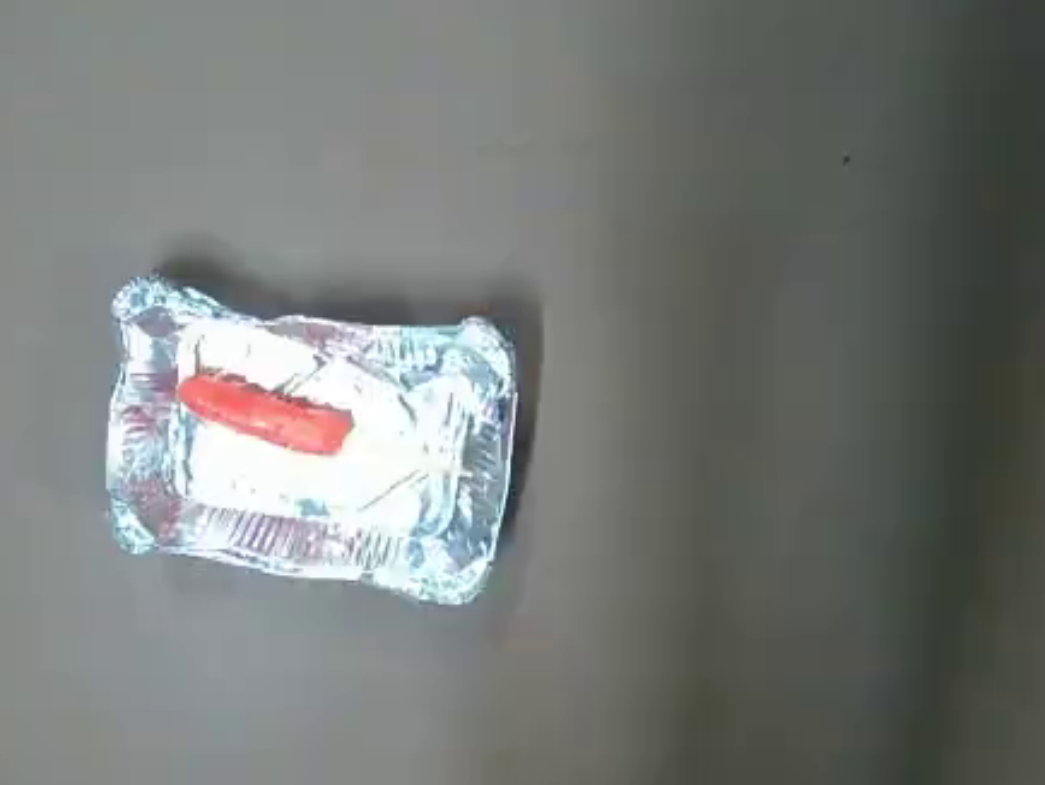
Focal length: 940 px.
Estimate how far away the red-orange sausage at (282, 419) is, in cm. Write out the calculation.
Physical size ≈ 10.0 cm
Endpoints: (178, 389), (344, 438)
Apparent size = sqrt((344 - 178)^2 + (438 - 389)^2) = 173 px
Distance from the camera = focal length * physical size / apparent size = 940 * 10.0 / 173 = 54.3 cm
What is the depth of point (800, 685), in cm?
57.1
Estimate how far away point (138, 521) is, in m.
0.53
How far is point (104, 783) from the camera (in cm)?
63.0
